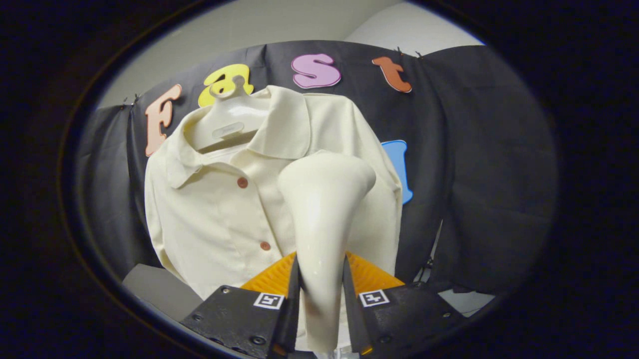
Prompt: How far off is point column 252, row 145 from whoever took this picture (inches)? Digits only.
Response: 6.6

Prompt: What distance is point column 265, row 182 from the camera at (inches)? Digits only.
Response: 7.1

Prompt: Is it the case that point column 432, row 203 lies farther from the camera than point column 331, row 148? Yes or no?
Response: yes

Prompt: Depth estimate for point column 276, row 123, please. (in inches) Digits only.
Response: 7.1

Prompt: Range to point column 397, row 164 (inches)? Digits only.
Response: 23.8

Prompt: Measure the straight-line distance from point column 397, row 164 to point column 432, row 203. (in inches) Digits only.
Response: 11.0

